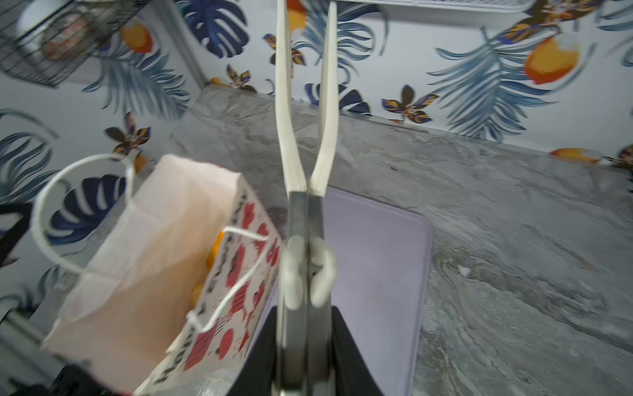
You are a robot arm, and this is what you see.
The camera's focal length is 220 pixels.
Operator: Let me know the depth of the spot at pixel column 405, row 114. I need it in meters. No need to be exact.
Robot: 0.60
Operator: Checking: how far is the spot at pixel column 223, row 144 from my camera right now in meters? No need to be exact.
Robot: 0.64
Operator: I'd like the distance from the camera to the spot at pixel column 465, row 149. I need it in meters. No need to be exact.
Robot: 0.55
Operator: Q: distance between the spot at pixel column 205, row 225 and the spot at pixel column 223, row 144 in meters? No need to be exact.
Robot: 0.31
Operator: Give me the depth of the spot at pixel column 205, row 225. I need it in meters. No need to be exact.
Robot: 0.39
Operator: The spot at pixel column 393, row 290 is how far from the camera in meters? No need to be exact.
Robot: 0.43
Operator: The spot at pixel column 465, row 149 is how far from the spot at pixel column 393, row 290 in meters? No need to be exact.
Robot: 0.38
